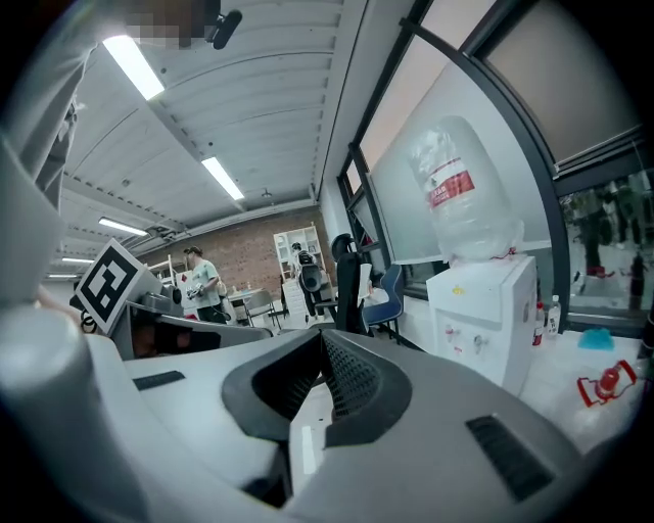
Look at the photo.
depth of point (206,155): 5.6 ft
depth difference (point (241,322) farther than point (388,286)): 6.4 ft
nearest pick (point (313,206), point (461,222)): point (461,222)
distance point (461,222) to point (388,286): 3.8 ft
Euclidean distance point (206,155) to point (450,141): 9.1 ft
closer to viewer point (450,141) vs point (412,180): point (450,141)
